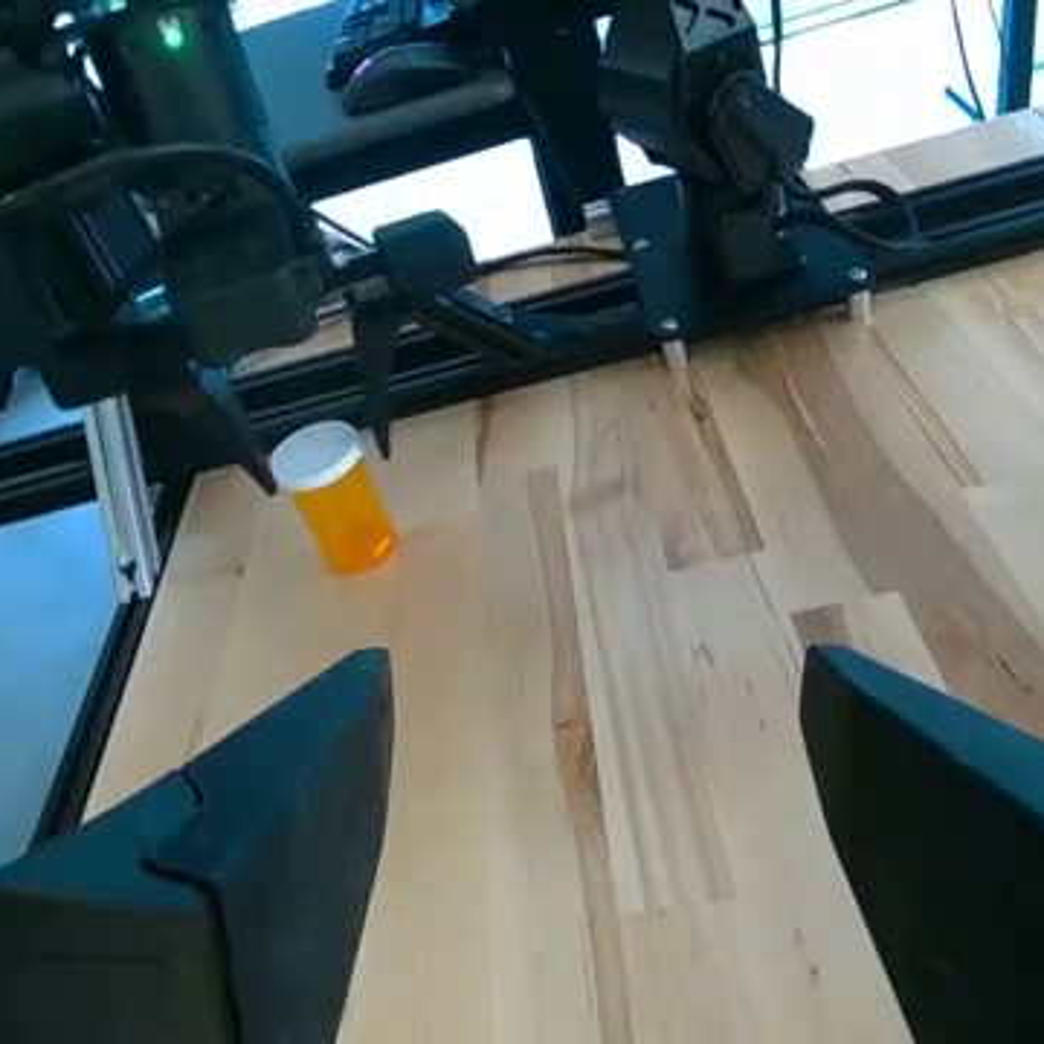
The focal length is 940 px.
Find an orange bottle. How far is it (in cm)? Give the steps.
Location: (320, 468)
Edges: (304, 431), (372, 566)
Apparent size = √((372 - 304)² + (566 - 431)²) = 151 px
True size ≈ 7.4 cm
Depth = focal length × true size / apparent size = 940 × 7.4 / 151 = 46.1 cm
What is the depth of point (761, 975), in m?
0.283
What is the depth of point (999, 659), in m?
0.342
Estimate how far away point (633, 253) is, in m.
0.584
